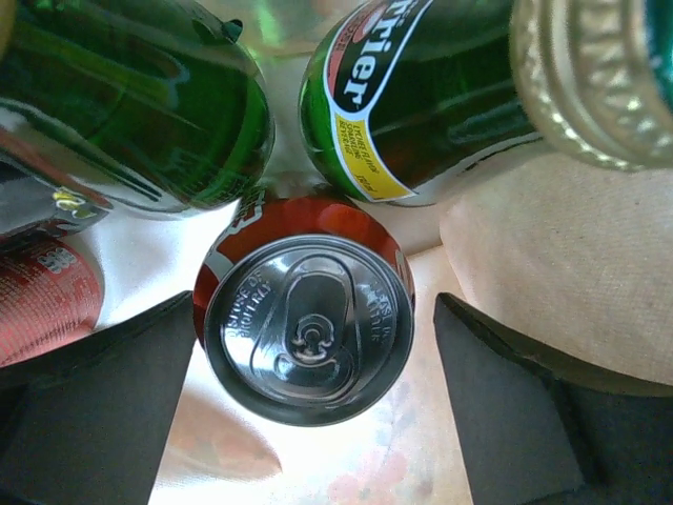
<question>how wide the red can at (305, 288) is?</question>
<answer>Best guess: 6.2cm.</answer>
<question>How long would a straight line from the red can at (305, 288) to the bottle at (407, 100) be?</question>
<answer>Around 4.9cm.</answer>
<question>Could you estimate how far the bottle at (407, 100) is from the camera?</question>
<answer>I'd say 8.1cm.</answer>
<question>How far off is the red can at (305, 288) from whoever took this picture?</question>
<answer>Somewhere near 10.1cm.</answer>
